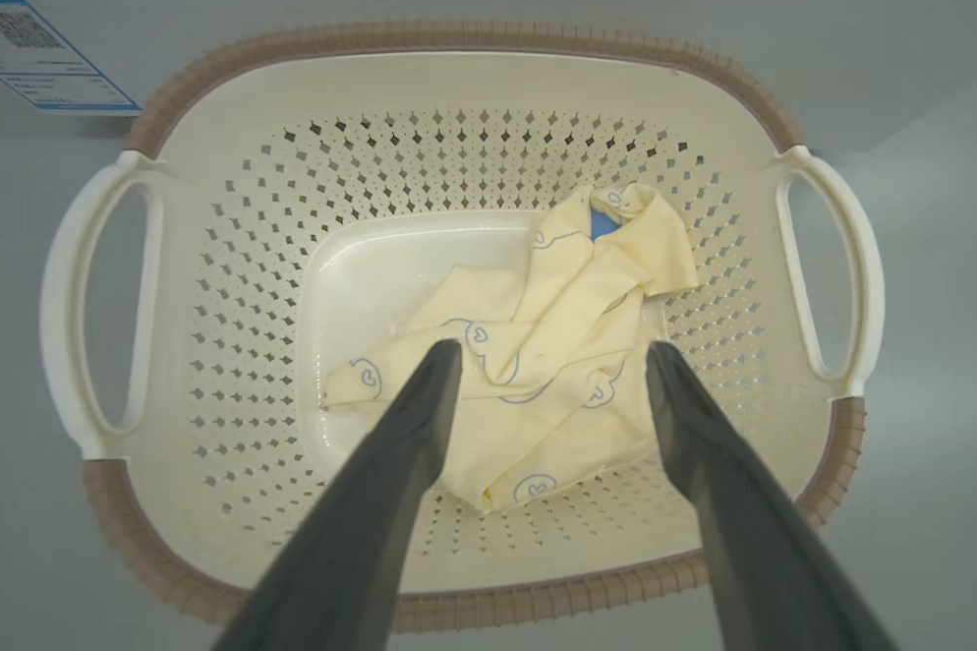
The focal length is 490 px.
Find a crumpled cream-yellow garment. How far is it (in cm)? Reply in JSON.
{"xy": [556, 335], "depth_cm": 27.8}
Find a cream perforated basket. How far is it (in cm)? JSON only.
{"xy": [251, 238], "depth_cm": 26.3}
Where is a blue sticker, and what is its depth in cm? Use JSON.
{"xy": [20, 41], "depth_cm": 23.0}
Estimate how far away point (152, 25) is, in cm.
22.8
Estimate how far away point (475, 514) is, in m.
0.259
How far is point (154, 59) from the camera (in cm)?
25.1
